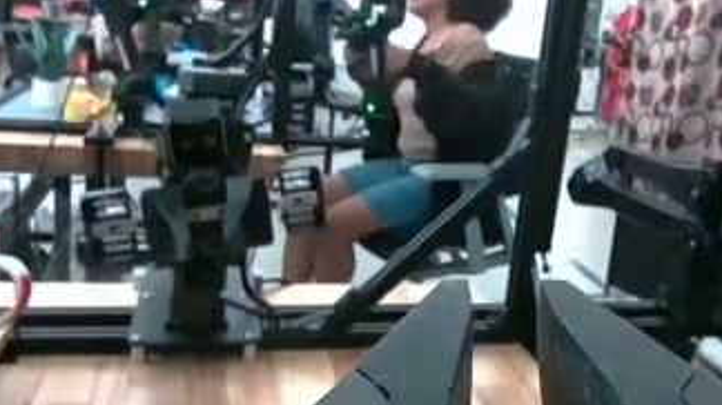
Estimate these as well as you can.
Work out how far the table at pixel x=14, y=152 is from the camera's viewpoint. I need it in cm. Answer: From where the picture was taken, the table at pixel x=14, y=152 is about 164.1 centimetres away.
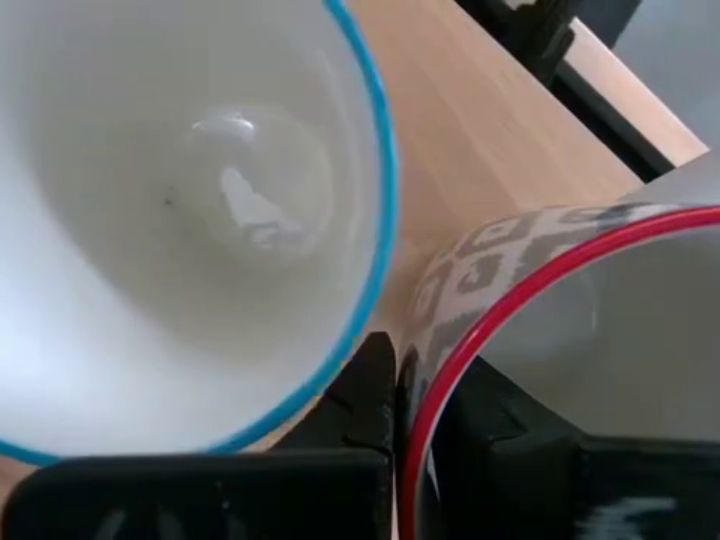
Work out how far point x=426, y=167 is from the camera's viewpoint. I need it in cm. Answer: From where the picture was taken, point x=426, y=167 is about 17.0 centimetres away.
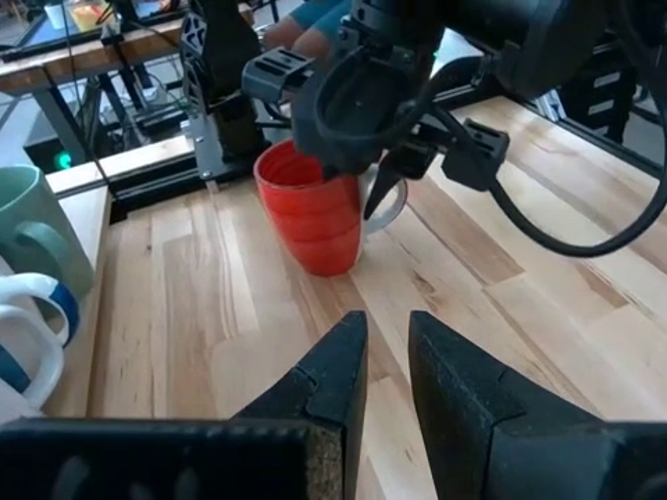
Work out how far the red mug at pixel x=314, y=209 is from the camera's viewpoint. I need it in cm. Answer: From where the picture was taken, the red mug at pixel x=314, y=209 is about 34.3 centimetres away.
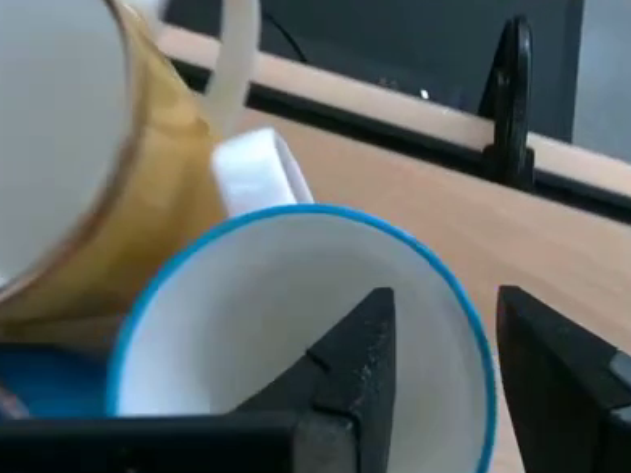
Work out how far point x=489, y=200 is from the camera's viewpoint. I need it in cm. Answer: From where the picture was taken, point x=489, y=200 is about 21.9 centimetres away.
